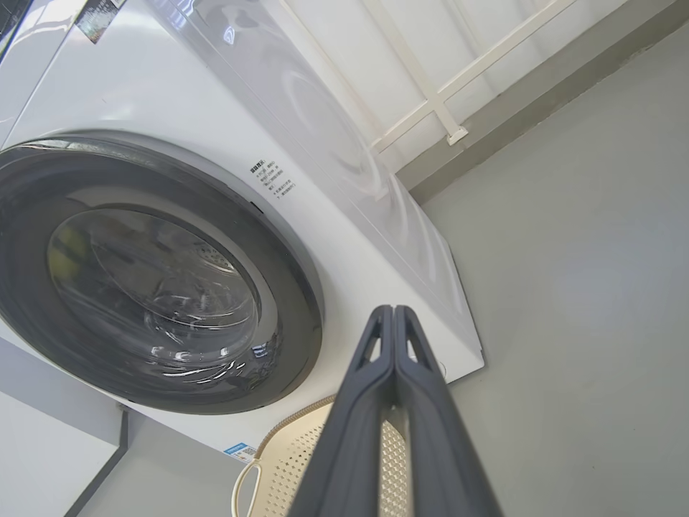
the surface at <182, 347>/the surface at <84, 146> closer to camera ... surface at <84, 146>
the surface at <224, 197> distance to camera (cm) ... 37.6
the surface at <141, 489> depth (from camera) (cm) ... 117.7
